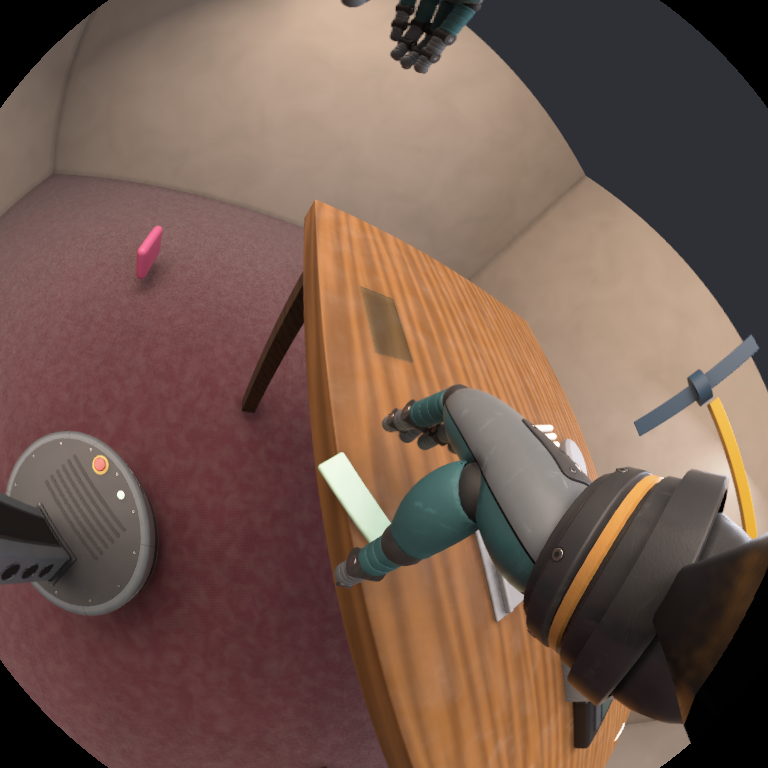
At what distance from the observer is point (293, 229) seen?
176.9 centimetres

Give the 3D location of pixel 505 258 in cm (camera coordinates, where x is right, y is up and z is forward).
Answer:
(114.6, 118.4, 234.3)

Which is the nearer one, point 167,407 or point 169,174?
point 167,407

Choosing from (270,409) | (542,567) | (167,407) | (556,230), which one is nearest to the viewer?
(542,567)

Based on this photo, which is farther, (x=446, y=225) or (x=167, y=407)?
(x=446, y=225)

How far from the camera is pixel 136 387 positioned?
0.721 meters

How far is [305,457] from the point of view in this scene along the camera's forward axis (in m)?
1.012

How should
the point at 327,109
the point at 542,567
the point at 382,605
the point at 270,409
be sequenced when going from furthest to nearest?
the point at 327,109
the point at 270,409
the point at 382,605
the point at 542,567

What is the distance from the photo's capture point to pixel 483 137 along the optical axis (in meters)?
1.394

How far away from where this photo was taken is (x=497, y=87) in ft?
3.384

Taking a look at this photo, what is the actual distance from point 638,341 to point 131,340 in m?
2.723

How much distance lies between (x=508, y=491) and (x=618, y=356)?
6.920 ft

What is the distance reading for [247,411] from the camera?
955mm

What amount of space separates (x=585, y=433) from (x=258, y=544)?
6.560 ft

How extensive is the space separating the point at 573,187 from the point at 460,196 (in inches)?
45.59

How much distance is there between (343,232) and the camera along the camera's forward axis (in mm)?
456

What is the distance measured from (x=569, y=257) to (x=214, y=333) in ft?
8.150

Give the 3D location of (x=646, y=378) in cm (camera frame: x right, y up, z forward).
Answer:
(170.3, 3.6, 129.4)

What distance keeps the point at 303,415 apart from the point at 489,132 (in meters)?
2.193

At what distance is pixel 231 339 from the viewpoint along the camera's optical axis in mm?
1064

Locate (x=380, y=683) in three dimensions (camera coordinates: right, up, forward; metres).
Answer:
(-0.003, -0.238, 0.136)

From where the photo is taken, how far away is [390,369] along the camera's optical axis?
330 millimetres

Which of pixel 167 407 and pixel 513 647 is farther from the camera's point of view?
pixel 167 407
